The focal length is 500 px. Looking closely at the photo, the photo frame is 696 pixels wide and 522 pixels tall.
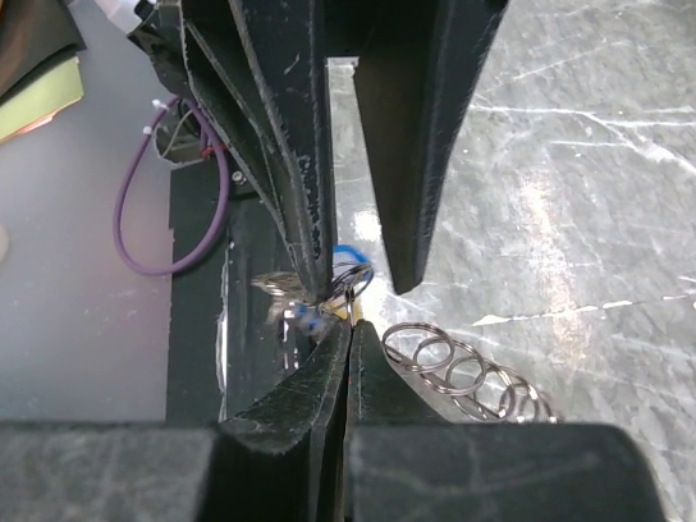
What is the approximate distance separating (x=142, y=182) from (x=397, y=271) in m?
0.44

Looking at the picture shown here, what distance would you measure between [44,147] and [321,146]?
58.0 cm

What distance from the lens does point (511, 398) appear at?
1.136 feet

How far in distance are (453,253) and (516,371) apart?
10.2 centimetres

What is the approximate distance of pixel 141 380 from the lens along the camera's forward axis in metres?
0.44

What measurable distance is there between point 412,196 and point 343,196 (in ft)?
1.04

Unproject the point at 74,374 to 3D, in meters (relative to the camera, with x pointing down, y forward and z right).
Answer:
(0.102, 0.459, -0.245)

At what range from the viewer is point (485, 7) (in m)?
0.11

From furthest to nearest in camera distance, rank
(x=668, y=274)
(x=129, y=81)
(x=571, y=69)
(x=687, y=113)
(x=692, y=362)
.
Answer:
(x=129, y=81) → (x=571, y=69) → (x=687, y=113) → (x=668, y=274) → (x=692, y=362)

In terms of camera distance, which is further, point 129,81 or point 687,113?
point 129,81

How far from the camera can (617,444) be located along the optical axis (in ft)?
0.11

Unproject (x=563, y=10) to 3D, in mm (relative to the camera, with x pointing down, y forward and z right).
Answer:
(-225, 444, 194)

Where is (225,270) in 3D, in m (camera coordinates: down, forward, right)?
(0.009, 0.448, -0.107)

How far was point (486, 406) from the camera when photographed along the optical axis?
1.149 feet

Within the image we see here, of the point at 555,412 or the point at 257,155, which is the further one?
the point at 555,412

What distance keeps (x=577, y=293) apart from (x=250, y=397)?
0.863 feet

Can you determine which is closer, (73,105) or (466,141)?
(466,141)

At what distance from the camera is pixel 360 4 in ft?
0.46

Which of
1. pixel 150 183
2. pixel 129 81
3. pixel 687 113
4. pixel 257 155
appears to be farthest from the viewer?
pixel 129 81

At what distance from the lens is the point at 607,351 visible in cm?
33.9

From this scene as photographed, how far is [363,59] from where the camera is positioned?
0.15 m

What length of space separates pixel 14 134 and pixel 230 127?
0.58 metres

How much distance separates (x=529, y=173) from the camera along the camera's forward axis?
0.40 meters
